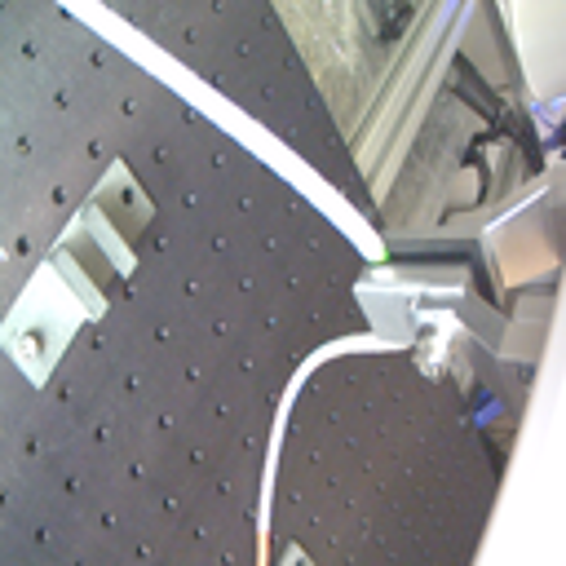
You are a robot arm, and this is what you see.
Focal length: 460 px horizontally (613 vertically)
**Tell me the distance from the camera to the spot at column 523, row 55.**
22.5 inches

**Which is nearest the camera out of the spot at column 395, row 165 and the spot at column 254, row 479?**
The spot at column 254, row 479

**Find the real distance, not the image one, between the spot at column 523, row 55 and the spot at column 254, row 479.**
22.6 inches

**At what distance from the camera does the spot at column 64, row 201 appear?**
8.0 inches

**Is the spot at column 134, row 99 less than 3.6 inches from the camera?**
No

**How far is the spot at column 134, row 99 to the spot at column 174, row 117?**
0.9 inches

